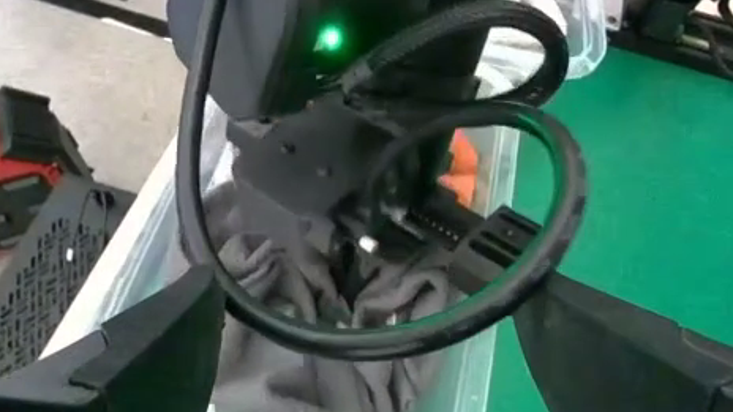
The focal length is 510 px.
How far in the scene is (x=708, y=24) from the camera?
571 mm

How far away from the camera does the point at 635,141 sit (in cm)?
53.4

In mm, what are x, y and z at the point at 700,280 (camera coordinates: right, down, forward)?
(290, 65, 471)

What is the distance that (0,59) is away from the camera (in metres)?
1.390

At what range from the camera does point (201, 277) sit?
0.093 m

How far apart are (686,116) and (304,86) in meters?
0.539

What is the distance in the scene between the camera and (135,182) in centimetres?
129.7

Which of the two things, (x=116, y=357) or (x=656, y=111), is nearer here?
(x=116, y=357)

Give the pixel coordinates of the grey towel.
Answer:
(300, 382)

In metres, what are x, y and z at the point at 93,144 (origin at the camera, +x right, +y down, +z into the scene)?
(-0.742, -0.167, 1.326)

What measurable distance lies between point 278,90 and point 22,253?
65.2cm

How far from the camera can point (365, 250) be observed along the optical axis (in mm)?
203

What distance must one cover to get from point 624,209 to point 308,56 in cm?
44.1

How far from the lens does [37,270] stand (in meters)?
0.624

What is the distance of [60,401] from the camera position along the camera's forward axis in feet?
0.160

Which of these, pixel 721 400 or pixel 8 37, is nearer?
pixel 721 400

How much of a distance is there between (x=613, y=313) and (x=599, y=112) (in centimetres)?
51.6

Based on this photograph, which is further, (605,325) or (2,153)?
(2,153)
